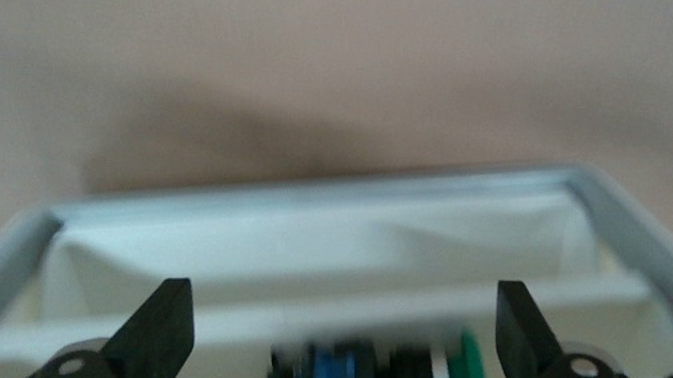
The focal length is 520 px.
Which way should the end effector shift to line up with the green-capped button at pixel (413, 377), left or right?
Options: left | right
-> right
Along the approach direction, how far is the green-capped button at pixel (413, 377) past the fingertips?
-> 0.012 meters
How far should the fingers shift up or down, in the wrist frame, to be in line with the green-capped button at pixel (413, 377)?
Options: down by 0.031 meters | up by 0.031 meters
-> down by 0.031 meters
